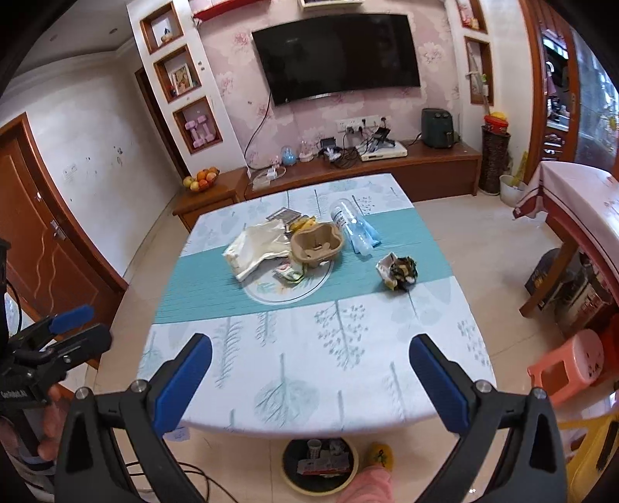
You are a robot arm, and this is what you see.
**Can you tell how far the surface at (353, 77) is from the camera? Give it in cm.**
Roughly 120.4 cm.

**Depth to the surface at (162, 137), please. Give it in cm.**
Estimated at 238.0 cm.

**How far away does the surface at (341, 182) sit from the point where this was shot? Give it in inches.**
It's about 27.2 in away.

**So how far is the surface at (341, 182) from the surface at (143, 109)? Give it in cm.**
They're about 318.3 cm apart.

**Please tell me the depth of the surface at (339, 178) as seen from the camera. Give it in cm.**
Maybe 142.0 cm.

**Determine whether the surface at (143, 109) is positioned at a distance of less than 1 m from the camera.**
No.

